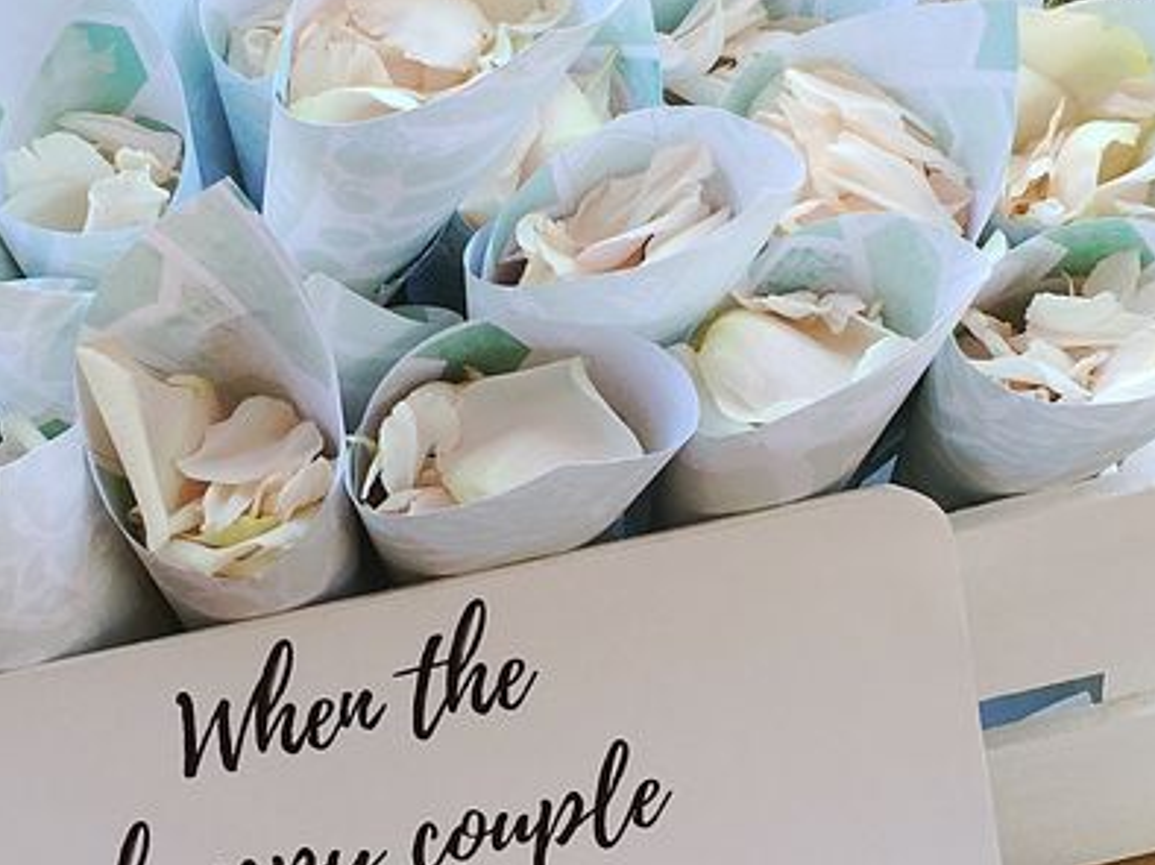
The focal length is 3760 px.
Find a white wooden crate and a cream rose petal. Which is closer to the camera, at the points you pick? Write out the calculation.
White wooden crate: pixel (1106, 649), depth ≈ 90.9 cm
Cream rose petal: pixel (148, 432), depth ≈ 81.5 cm
Depths: 81.5 < 90.9
Answer: cream rose petal
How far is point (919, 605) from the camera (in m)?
0.854
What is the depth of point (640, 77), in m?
0.868
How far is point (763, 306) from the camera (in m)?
0.834
